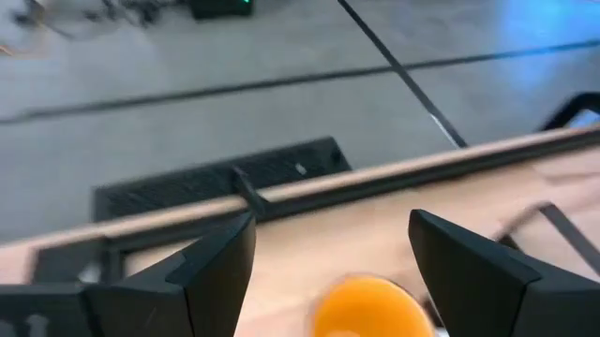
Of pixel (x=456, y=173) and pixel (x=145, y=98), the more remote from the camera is pixel (x=145, y=98).
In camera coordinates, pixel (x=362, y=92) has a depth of 1.88m.
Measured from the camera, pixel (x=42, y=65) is 1.80m away.
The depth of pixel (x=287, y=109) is 1.74m.
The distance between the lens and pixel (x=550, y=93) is 2.04m.
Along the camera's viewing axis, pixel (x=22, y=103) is 1.60m out.
